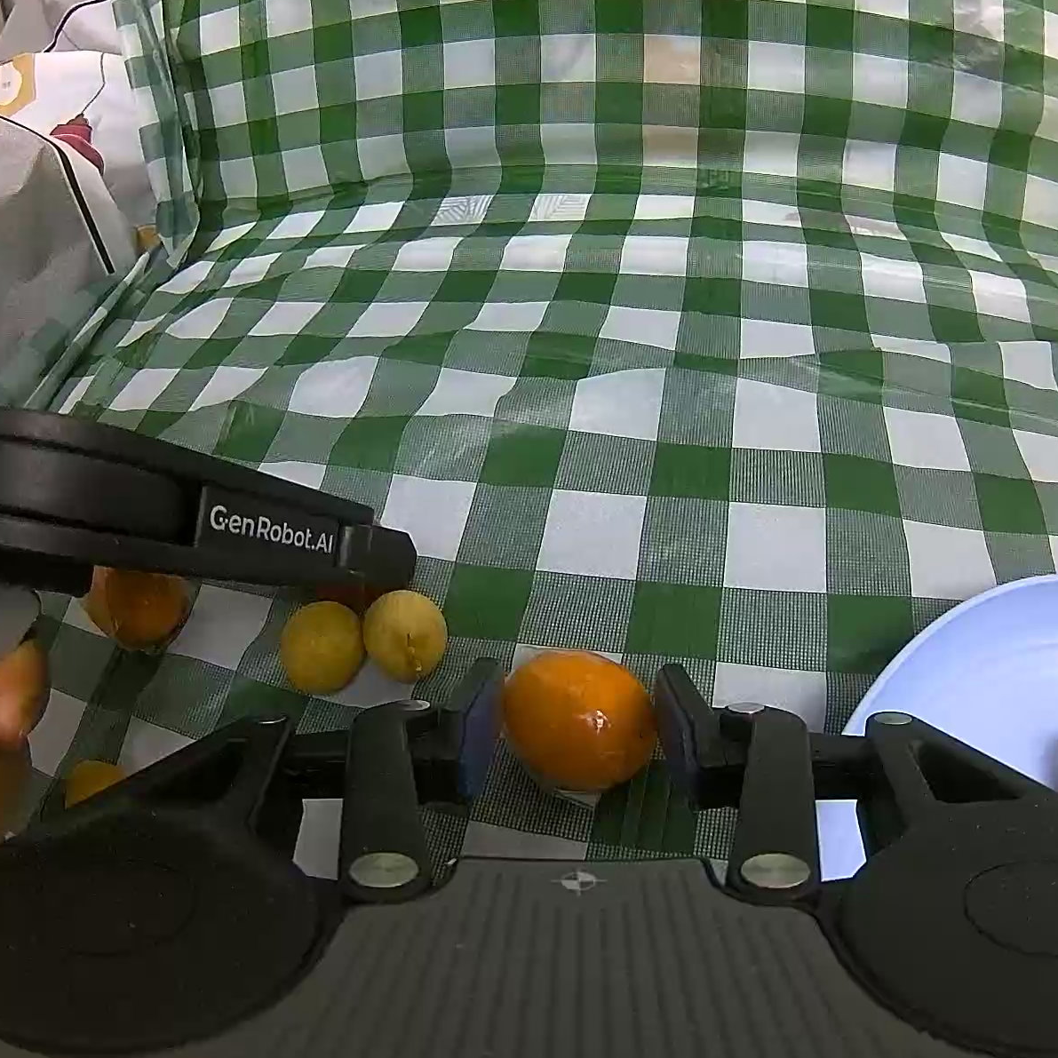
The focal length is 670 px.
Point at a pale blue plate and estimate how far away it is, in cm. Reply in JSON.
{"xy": [1038, 665], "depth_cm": 16.5}
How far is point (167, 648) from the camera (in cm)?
19.7
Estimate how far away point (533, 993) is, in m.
0.042
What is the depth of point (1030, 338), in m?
0.263
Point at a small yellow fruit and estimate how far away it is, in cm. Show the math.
Location: (406, 633)
Opposite edges: (374, 602), (436, 664)
Span in the image = √((436 - 374)² + (664 - 602)²) = 88 px
Actual span ≈ 2.6 cm
Depth = focal length · actual span / span in the image = 670 · 2.6 / 88 = 19.8 cm
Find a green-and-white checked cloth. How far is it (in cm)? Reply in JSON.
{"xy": [746, 297], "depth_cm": 29.4}
